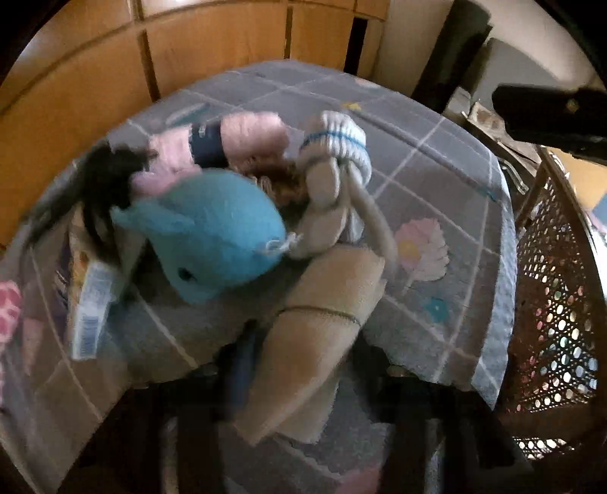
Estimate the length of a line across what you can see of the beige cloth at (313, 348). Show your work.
True span ≈ 3.5 cm
Edges: (270, 329), (342, 361)
Span in pixels = √((342 − 270)² + (361 − 329)²) = 79 px
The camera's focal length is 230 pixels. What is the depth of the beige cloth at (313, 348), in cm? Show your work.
Depth = focal length × true span / span in pixels = 230 × 3.5 / 79 = 10.2 cm
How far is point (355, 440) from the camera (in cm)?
9.9
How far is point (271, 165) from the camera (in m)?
0.156
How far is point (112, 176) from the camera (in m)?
0.104
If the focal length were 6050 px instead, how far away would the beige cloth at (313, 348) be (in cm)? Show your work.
Depth = focal length × true span / span in pixels = 6050 × 3.5 / 79 = 268.0 cm
